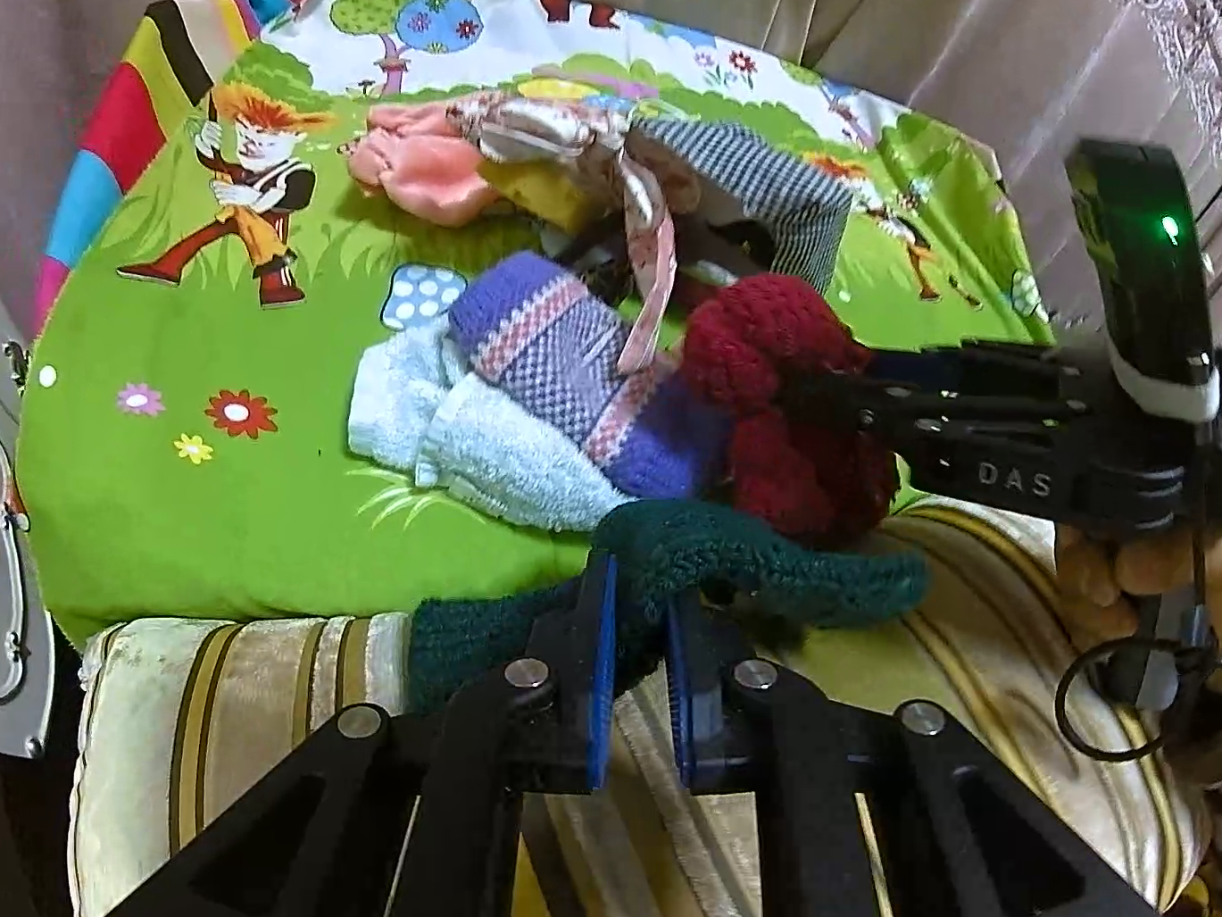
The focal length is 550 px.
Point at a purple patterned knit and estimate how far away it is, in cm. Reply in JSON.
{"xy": [555, 367], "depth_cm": 21.1}
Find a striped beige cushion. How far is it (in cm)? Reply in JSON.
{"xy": [225, 697], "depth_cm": 11.5}
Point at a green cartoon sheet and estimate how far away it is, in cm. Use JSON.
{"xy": [198, 447], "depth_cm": 17.8}
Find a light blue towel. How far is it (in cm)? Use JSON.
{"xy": [484, 447], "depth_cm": 19.7}
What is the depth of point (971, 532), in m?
0.226
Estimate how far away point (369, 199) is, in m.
0.311
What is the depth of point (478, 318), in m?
0.208
